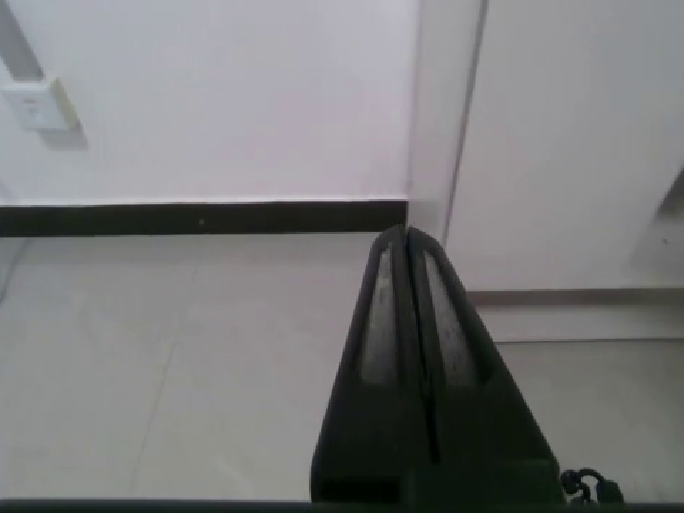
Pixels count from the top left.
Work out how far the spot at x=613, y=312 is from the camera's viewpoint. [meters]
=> 0.765m.
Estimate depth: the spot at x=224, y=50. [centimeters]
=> 70.7cm.
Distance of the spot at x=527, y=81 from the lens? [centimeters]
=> 44.1cm.
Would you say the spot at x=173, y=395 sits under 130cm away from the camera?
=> Yes.
